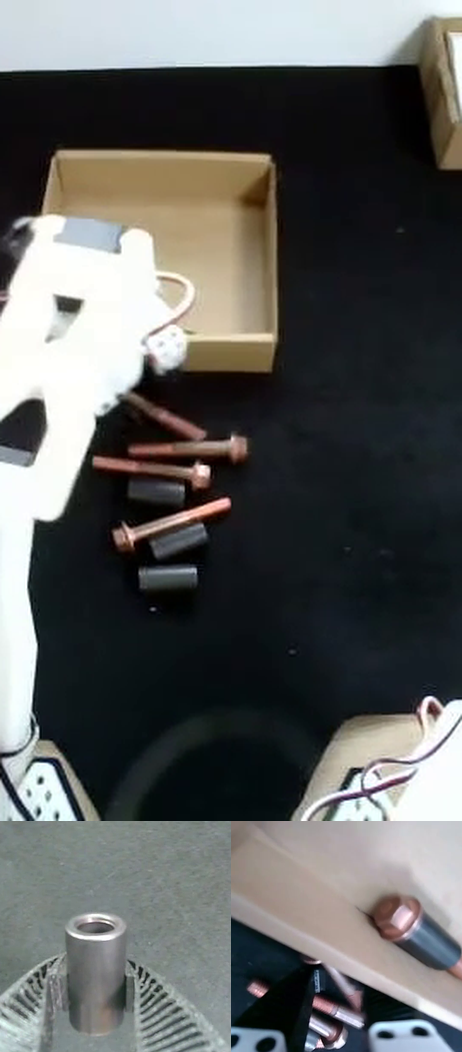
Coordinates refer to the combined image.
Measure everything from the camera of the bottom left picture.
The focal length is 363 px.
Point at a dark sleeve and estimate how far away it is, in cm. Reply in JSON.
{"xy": [96, 950], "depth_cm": 11.1}
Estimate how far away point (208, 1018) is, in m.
0.189
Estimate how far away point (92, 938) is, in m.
0.110
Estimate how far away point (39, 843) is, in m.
0.213
